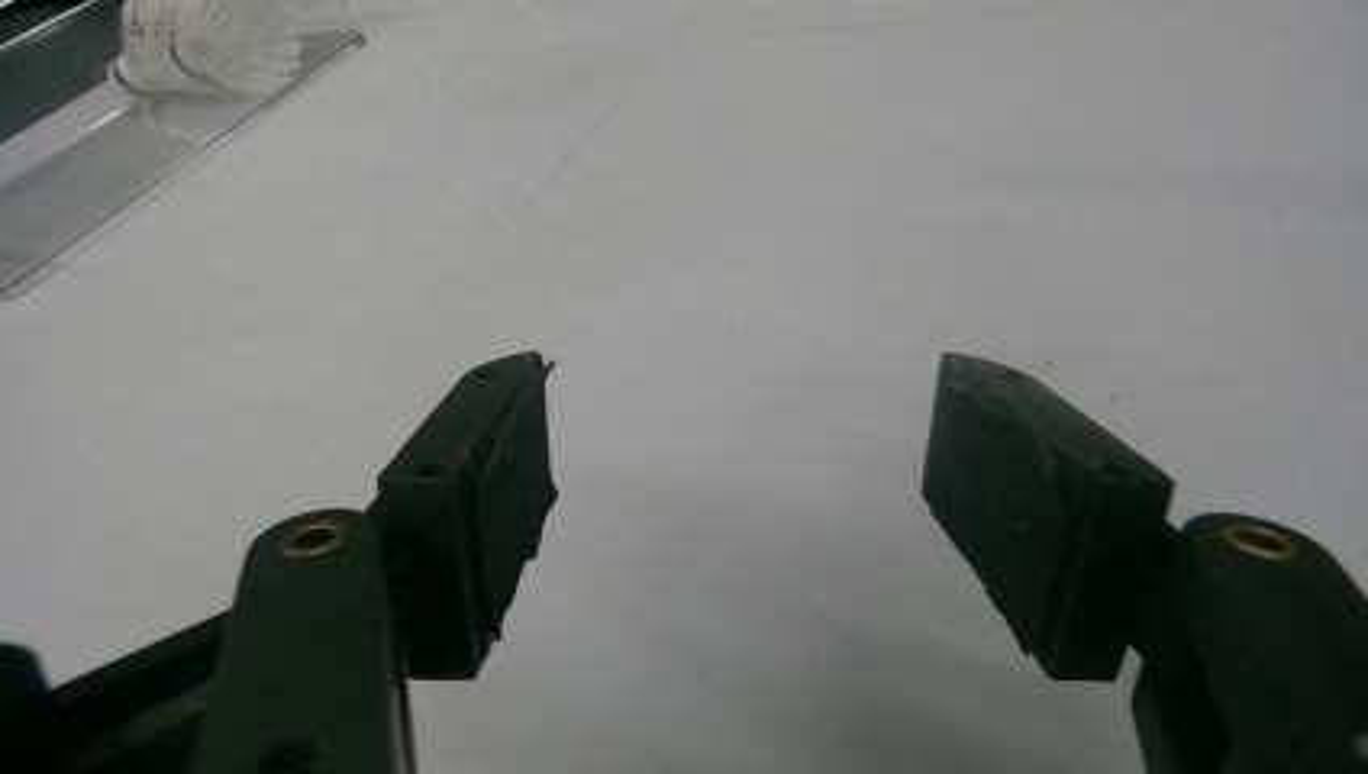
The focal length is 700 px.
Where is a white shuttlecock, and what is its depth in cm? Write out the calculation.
Position in the image: (208, 46)
Opposite edges: (124, 48), (298, 48)
Apparent size = 298 - 124 = 174 px
Actual size ≈ 10.2 cm
Distance = focal length * actual size / apparent size = 700 * 10.2 / 174 = 41.0 cm
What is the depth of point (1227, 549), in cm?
6.2
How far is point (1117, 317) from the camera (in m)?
0.155
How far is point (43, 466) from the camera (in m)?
0.217
